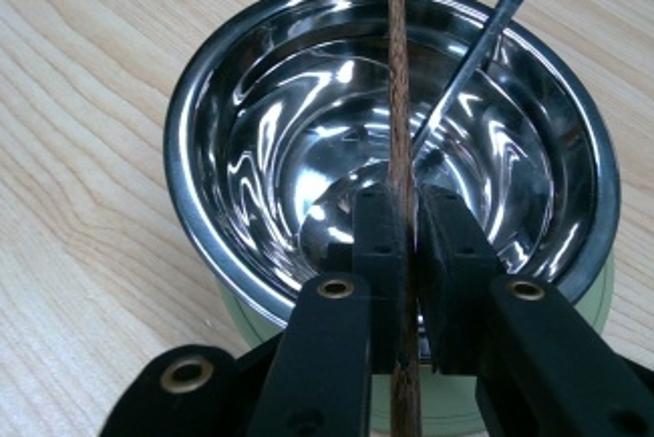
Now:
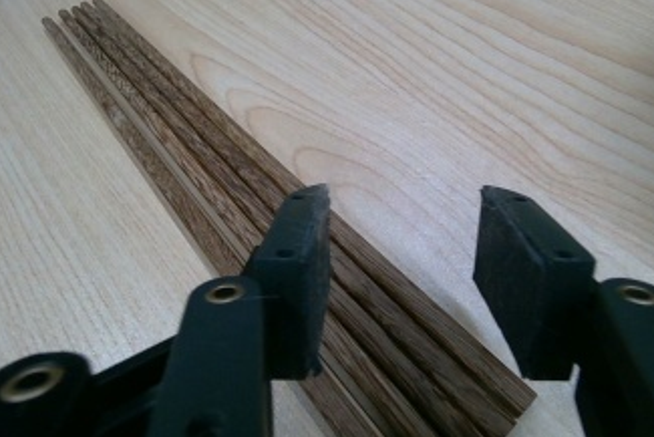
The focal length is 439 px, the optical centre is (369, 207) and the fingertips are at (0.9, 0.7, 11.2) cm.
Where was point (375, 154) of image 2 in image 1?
out of view
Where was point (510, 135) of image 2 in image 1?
[51, 186]
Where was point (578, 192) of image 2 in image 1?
[92, 242]
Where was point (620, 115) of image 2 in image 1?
[162, 162]
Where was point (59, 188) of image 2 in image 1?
out of view
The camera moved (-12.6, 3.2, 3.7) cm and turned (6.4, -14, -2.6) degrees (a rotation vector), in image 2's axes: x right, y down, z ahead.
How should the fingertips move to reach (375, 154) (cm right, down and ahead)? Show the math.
Same point in image 1: out of view, so can't triangulate
Depth ≈ 15.1 cm
Right of the camera = (x − centre x) × depth / focal length = (375 − 369) × 15.1 / 439 = 0.2 cm
Down from the camera = (y − centre y) × depth / focal length = (154 − 207) × 15.1 / 439 = -1.8 cm
From the fingertips = (right, down, depth) − fingertips = (0.2, -1.8, 15.1) − (0.9, 0.7, 11.2) = (-0.7, -2.5, 3.9) cm
Between the fingers? no
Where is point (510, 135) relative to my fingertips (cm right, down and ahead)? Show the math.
Same point in image 1: (51, 186)
Lens distortion: small
Without the rotation = (51, 186) rotated by (-6.4, 14, 2.6) degrees = (193, 225)
Parallax in x = 193 − 510 = -317 px
Pixels from centre = 193 − 369 = -176 px
Depth = (focal length × move right − pixels from centre × move ahead) / parallax = (439 × (-12.6) − (-176) × 3.7) / (-317) = (-5531.4 − (-651.2)) / (-317) = -4880.2 / (-317) = 15.4 cm
Right of the camera = (x − centre x) × depth / focal length = (510 − 369) × 15.4 / 439 = 4.9 cm
Down from the camera = (y − centre y) × depth / focal length = (135 − 207) × 15.4 / 439 = -2.5 cm
From the fingertips = (right, down, depth) − fingertips = (4.9, -2.5, 15.4) − (0.9, 0.7, 11.2) = (4.0, -3.2, 4.2) cm
Between the fingers? no
